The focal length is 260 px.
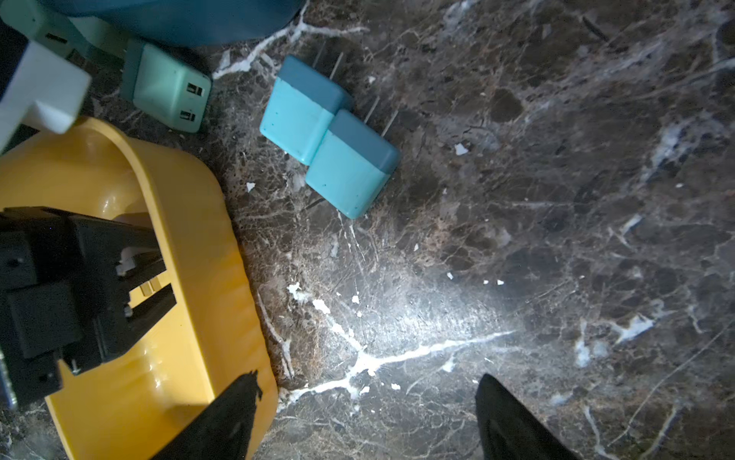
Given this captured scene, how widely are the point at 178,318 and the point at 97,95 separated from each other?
0.631 feet

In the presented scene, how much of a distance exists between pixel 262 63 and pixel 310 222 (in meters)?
0.11

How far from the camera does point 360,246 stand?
0.18 m

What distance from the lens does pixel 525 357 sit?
6.37 inches

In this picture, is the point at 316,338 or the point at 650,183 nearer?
the point at 650,183

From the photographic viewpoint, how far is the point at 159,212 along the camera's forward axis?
5.37 inches

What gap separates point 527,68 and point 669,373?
0.18 meters

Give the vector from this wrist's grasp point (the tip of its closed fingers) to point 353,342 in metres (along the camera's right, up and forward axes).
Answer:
(-0.008, -0.025, 0.097)

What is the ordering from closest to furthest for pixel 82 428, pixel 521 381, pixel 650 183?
1. pixel 650 183
2. pixel 521 381
3. pixel 82 428

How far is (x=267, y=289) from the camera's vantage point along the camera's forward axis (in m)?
0.21

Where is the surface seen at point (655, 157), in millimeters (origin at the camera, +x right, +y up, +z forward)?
(148, 36, 131)

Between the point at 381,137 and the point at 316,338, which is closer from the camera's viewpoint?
the point at 381,137

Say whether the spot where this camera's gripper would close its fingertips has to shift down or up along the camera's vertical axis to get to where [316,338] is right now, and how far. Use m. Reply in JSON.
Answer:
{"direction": "down", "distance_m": 0.025}

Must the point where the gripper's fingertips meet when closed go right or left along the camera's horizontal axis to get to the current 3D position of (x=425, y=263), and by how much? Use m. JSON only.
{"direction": "right", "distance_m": 0.040}

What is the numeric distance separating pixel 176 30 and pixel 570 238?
257 mm

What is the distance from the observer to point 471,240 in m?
0.16

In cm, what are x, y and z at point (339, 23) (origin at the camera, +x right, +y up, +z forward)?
(-1.5, 12.2, 16.1)

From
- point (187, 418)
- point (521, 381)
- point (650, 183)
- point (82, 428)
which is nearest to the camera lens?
point (650, 183)

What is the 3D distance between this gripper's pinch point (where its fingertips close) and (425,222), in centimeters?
9.9

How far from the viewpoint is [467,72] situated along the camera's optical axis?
147 millimetres

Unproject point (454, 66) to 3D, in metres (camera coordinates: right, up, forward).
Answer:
(0.052, 0.089, 0.148)

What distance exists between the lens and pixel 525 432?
67 millimetres

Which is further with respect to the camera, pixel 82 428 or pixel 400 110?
pixel 82 428

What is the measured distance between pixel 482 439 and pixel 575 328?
4.20 inches

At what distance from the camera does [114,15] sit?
0.13 meters

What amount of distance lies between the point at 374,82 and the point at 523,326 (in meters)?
0.17

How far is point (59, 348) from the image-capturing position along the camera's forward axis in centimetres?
11.9
